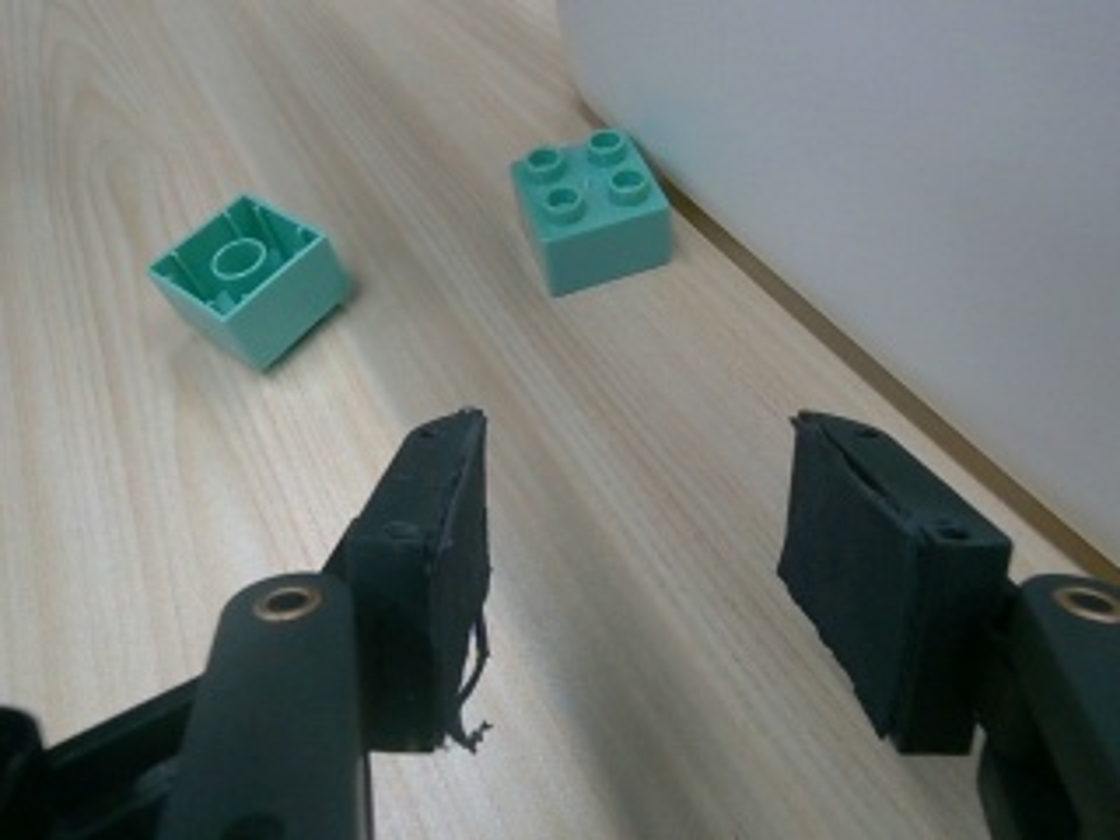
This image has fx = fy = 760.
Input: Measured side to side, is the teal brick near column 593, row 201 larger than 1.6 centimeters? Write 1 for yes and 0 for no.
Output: 1
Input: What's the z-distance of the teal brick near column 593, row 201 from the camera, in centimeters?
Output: About 18.0 centimeters from the camera.
